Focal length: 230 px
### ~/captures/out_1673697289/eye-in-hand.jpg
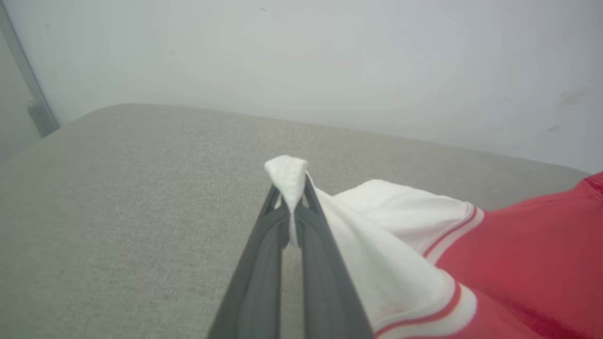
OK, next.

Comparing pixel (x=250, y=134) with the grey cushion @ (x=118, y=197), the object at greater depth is pixel (x=250, y=134).
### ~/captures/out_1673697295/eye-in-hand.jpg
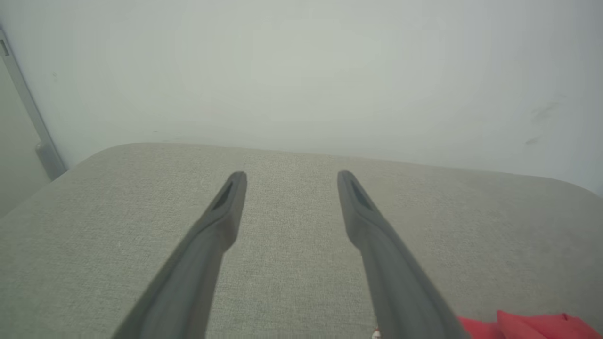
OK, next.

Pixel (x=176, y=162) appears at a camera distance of 42.0 centimetres.
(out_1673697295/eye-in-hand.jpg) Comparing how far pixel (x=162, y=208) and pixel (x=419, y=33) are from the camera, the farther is pixel (x=419, y=33).
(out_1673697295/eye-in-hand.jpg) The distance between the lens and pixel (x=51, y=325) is 18.3 centimetres.
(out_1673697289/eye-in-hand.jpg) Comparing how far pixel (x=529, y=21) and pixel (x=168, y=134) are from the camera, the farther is pixel (x=529, y=21).
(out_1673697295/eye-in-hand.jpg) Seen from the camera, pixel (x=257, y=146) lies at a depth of 69.0 centimetres.
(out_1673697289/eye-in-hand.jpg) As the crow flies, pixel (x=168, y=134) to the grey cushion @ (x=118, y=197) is 13.7 centimetres.
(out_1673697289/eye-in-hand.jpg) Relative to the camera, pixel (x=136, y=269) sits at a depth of 18.2 centimetres.
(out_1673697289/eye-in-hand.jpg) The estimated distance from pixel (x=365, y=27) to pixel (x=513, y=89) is 42.9 centimetres.
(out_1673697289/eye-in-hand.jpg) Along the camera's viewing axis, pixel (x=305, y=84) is 59.2 centimetres out.
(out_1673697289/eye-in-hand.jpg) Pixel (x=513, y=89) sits 57.9 centimetres from the camera.
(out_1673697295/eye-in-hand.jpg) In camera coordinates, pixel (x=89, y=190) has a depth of 33.5 centimetres.
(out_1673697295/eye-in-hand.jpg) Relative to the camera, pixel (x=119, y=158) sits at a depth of 42.7 centimetres.
